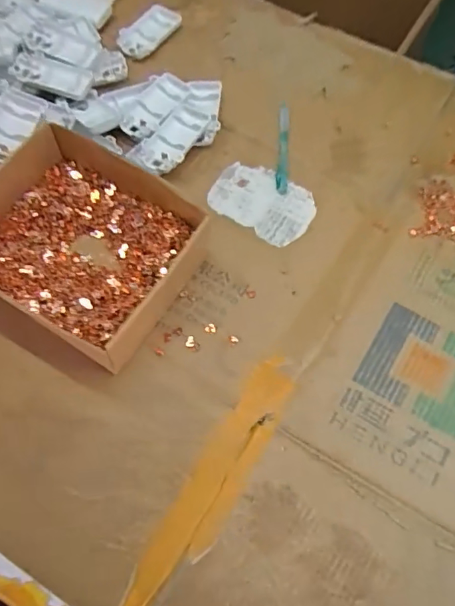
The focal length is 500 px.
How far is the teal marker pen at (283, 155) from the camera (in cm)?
59.6
